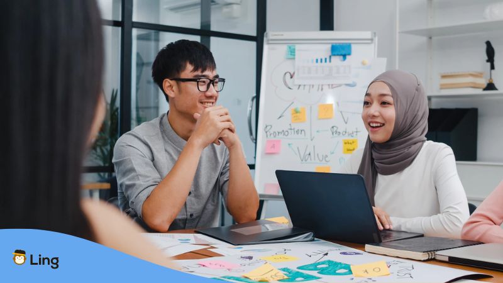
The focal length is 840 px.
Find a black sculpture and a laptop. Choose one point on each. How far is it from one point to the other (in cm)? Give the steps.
Black sculpture: at (491, 62), depth ≈ 402.6 cm
Laptop: at (334, 206), depth ≈ 205.5 cm
Offset across the image ≈ 109.0 cm
Depth offset = 402.6 − 205.5 = 197.1 cm
Total distance = √(offset across the image² + depth offset²) = √(109.0² + 197.1²) = 225.2 cm
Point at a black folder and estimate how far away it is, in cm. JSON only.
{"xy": [258, 233], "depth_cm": 216.1}
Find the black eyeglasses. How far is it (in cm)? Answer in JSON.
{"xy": [205, 83], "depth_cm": 263.1}
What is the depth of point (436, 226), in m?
2.250
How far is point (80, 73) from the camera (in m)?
1.039
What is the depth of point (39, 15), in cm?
103.6
